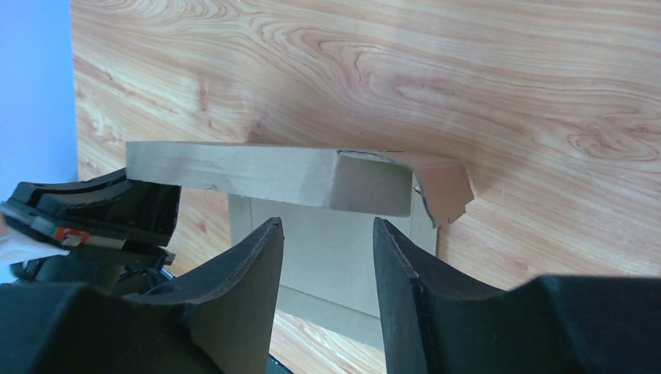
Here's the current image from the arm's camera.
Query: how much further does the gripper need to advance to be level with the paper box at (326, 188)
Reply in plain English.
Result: Looking down the gripper's axis, the fingertips are behind the paper box at (326, 188) by 2.6 centimetres.
